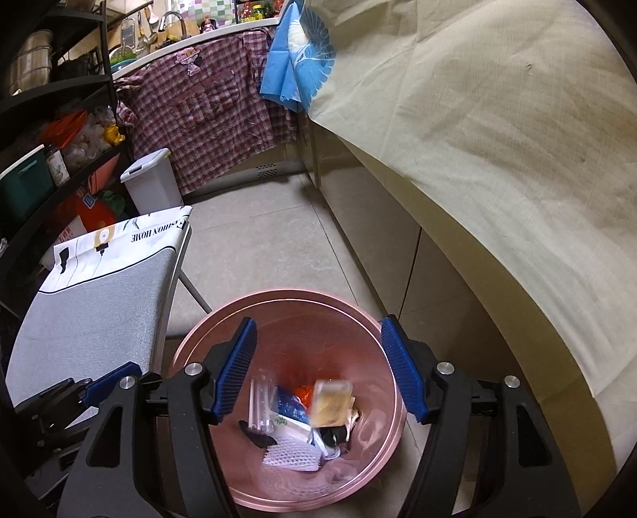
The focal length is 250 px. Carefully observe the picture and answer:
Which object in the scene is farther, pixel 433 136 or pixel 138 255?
pixel 138 255

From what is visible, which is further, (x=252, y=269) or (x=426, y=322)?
(x=252, y=269)

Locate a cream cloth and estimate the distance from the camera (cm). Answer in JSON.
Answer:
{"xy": [498, 140], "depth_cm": 7.5}

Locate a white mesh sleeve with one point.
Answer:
[293, 454]

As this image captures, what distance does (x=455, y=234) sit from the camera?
0.118 metres

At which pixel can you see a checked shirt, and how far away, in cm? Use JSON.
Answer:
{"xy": [207, 112], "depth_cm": 84.8}

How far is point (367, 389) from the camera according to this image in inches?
11.33

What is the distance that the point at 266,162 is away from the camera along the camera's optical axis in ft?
3.723

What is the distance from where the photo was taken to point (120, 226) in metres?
0.364

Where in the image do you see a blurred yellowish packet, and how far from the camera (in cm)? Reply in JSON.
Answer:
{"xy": [333, 403], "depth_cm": 31.3}

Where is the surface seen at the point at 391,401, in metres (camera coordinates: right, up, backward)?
(0.072, -0.138, -0.206)

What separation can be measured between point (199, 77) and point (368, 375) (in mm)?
1176

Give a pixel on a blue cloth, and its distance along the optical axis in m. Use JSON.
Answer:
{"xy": [295, 64], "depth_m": 0.353}

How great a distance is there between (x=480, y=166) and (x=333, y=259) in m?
0.646

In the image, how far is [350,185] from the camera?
1.637 feet

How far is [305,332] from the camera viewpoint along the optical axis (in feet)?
1.062

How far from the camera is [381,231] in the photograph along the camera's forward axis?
395 millimetres

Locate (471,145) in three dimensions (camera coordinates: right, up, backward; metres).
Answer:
(0.074, 0.056, -0.092)

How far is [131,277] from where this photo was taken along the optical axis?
0.278 metres

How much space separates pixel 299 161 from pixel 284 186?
0.571 ft

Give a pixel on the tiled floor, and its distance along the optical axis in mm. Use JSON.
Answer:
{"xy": [259, 235], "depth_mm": 860}

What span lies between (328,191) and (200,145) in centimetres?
68.5

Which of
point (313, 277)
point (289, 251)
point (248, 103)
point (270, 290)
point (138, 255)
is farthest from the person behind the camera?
point (248, 103)
